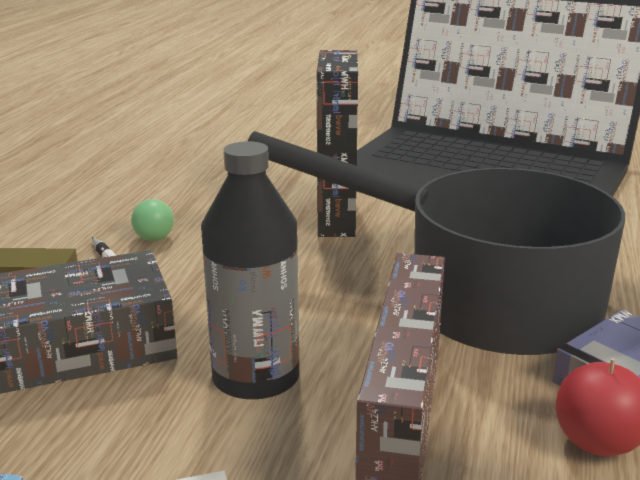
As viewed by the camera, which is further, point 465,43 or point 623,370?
point 465,43

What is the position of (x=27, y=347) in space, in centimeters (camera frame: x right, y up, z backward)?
(-21.3, -7.8, -59.6)

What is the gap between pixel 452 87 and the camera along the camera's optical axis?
3.604 feet

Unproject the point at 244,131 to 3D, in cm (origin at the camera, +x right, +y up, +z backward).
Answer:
(-10.7, 15.4, -116.4)

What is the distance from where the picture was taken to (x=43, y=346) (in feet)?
1.970

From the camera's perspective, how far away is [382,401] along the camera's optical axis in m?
0.451

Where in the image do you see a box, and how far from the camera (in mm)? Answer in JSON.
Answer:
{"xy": [337, 138], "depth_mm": 800}

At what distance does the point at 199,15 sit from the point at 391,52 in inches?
23.34

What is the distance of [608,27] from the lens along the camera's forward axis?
1.002 meters

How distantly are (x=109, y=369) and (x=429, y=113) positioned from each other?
640 mm

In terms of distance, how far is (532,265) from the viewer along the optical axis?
0.611 metres

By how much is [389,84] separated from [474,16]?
12.95 inches

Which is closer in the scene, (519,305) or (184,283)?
(519,305)

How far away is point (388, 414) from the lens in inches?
17.77

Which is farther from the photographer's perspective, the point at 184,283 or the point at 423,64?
the point at 423,64

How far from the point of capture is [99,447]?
0.550 m

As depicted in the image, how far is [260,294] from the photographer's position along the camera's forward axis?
560 mm

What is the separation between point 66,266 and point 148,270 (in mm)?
69

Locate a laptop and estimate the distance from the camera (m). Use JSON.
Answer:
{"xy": [514, 90], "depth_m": 1.061}
